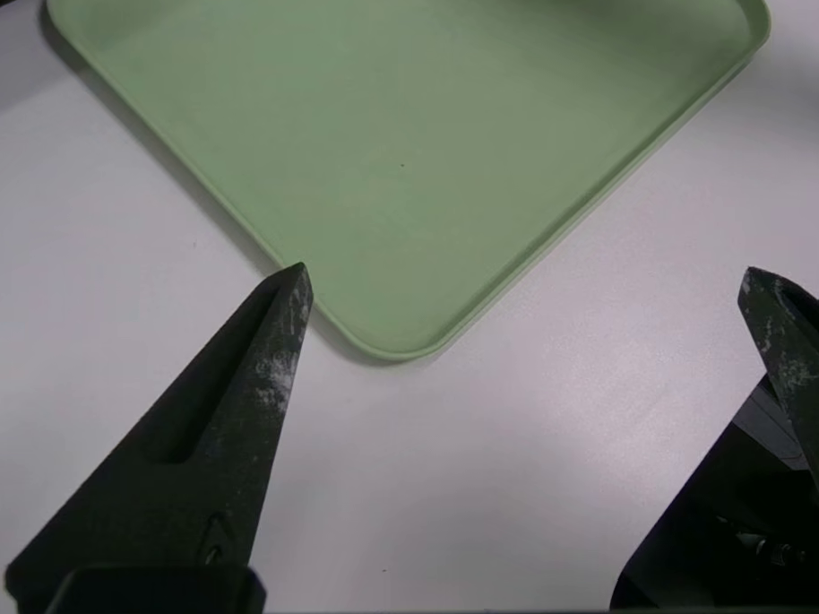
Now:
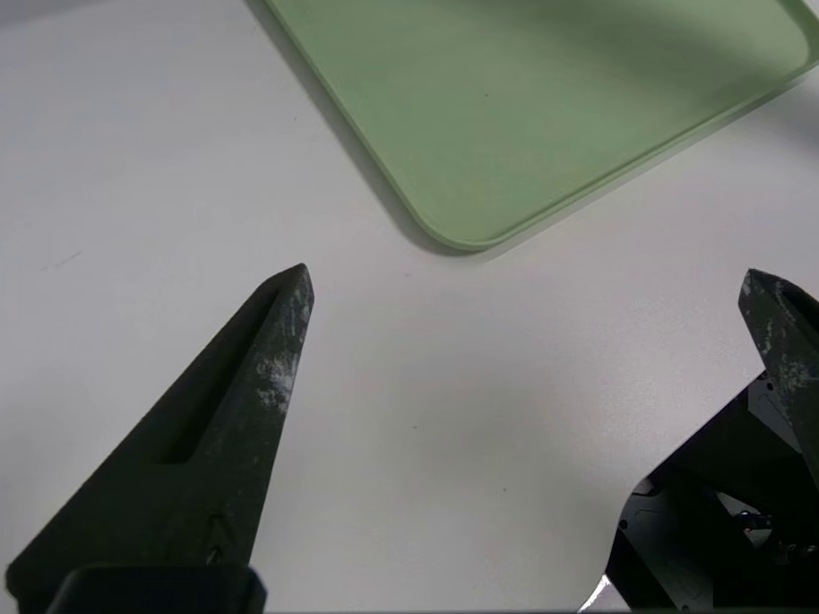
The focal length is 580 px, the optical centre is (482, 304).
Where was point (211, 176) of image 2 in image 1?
[111, 333]
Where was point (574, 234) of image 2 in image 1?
[522, 306]
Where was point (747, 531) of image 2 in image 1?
[739, 535]
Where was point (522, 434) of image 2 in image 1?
[497, 545]
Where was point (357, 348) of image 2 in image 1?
[308, 494]
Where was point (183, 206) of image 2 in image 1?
[85, 377]
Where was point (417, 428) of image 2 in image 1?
[386, 567]
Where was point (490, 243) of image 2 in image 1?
[431, 346]
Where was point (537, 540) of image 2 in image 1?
out of view
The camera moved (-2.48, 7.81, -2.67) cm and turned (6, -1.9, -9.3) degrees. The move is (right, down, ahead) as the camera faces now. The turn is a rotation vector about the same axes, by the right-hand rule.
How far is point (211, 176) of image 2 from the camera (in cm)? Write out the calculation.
Same point in image 1: (111, 333)
Lens distortion: small
With the camera's turn undone = (111, 333) rotated by (-6, 1.9, 9.3) degrees = (131, 335)
Shift in y = 335 - 176 = 159 px
Pixels from centre = 335 - 304 = 31 px
Depth = (focal length * move down - pixels from centre * move ahead) / shift = (580 * 7.81 - 31 * (-2.67)) / 159 = (4529.8 - (-82.77)) / 159 = 4612.57 / 159 = 29.0 cm
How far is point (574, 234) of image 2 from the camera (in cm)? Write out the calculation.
Same point in image 1: (522, 306)
Lens distortion: small
With the camera's turn undone = (522, 306) rotated by (-6, 1.9, 9.3) degrees = (536, 375)
Shift in y = 375 - 234 = 141 px
Pixels from centre = 375 - 304 = 71 px
Depth = (focal length * move down - pixels from centre * move ahead) / shift = (580 * 7.81 - 71 * (-2.67)) / 141 = (4529.8 - (-189.57)) / 141 = 4719.37 / 141 = 33.5 cm
